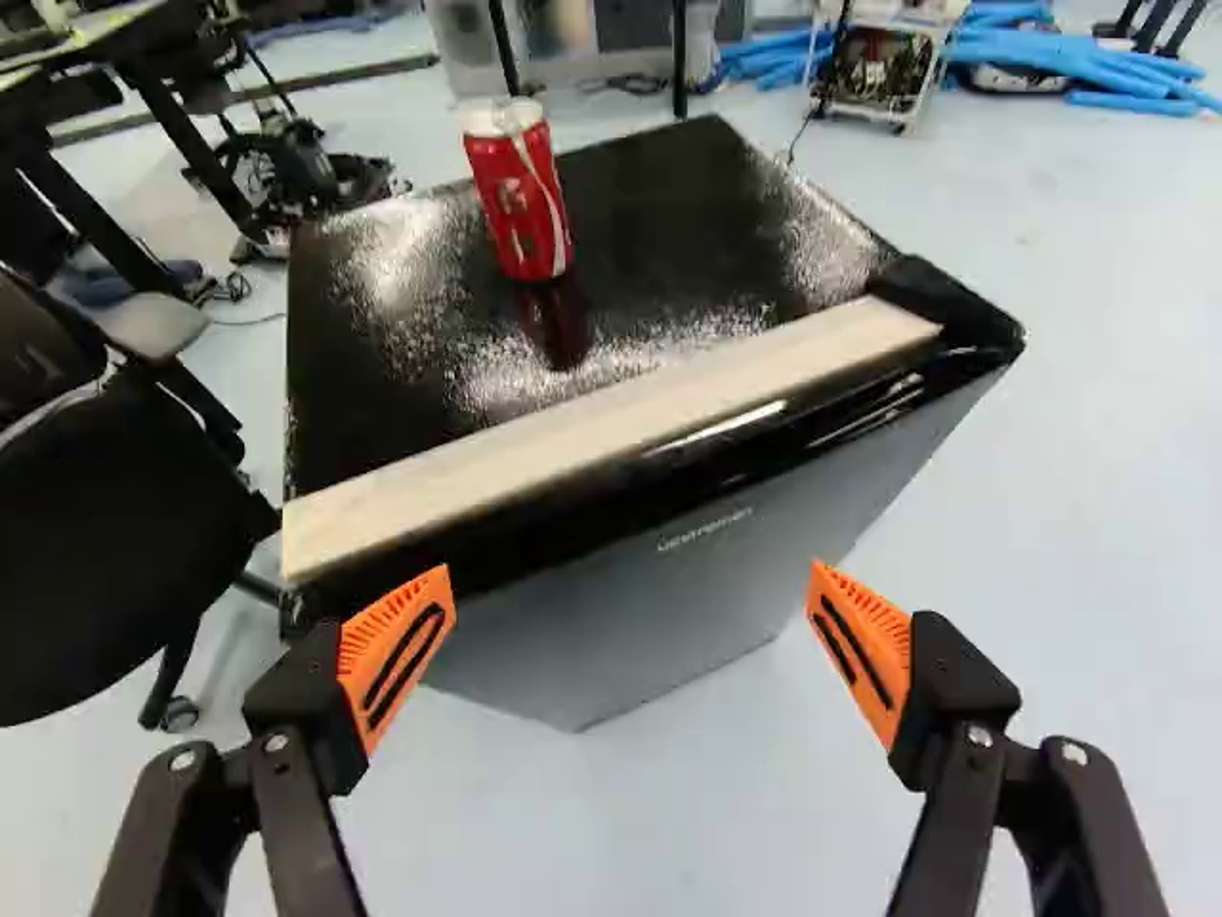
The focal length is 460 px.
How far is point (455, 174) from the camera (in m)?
2.21
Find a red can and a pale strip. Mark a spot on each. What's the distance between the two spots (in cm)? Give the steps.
Red can: at (506, 138), depth: about 28.3 cm
Pale strip: at (493, 467), depth: about 26.3 cm
Offset across the image: about 20.7 cm
Depth offset = 28.3 - 26.3 = 2.0 cm
Straight-line distance = sqrt(offset across the image^2 + depth offset^2) = sqrt(20.7^2 + 2.0^2) = 20.8 cm
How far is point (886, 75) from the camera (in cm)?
203.1
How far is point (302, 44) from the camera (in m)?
3.71
